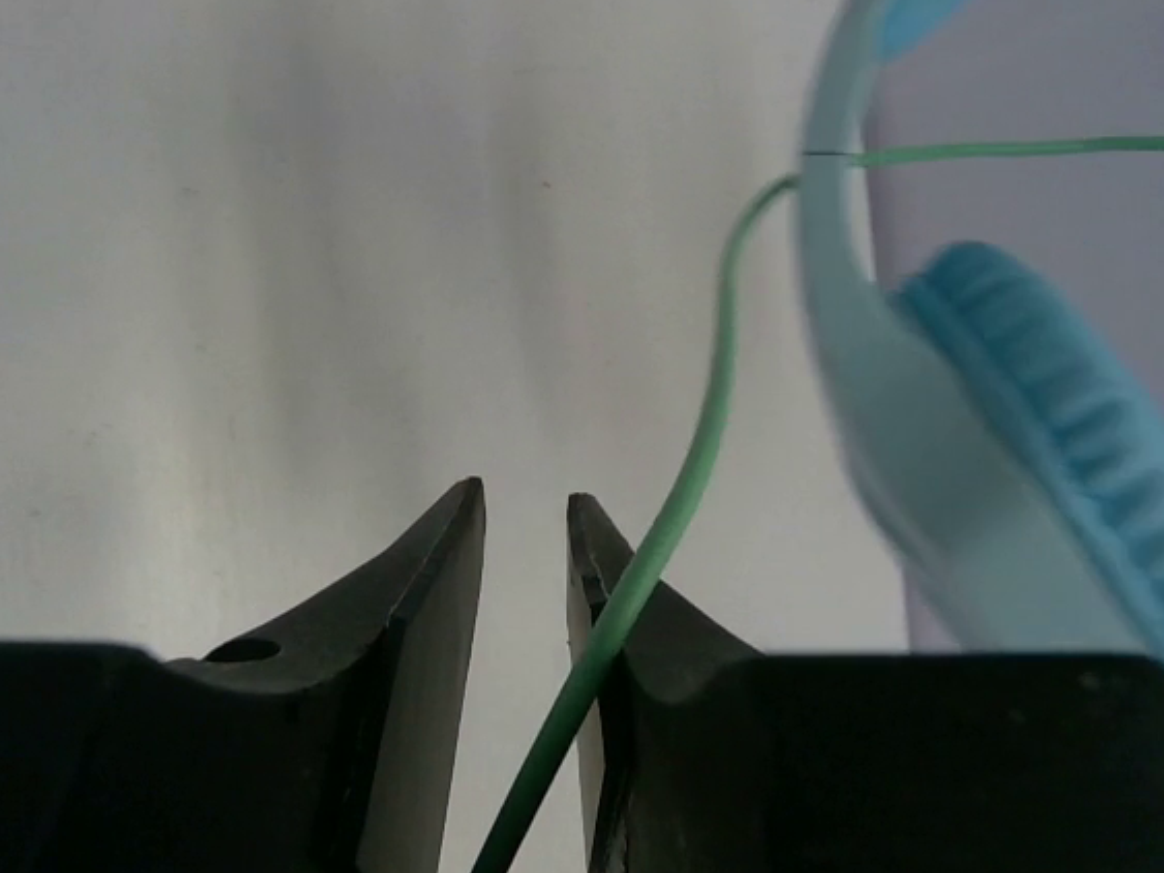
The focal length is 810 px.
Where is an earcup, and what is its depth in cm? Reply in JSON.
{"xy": [1065, 408], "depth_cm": 14.2}
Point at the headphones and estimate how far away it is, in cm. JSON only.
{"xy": [1020, 470], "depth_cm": 14.7}
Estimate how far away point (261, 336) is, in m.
0.358
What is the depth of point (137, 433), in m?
0.328
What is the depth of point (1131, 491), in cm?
14.0
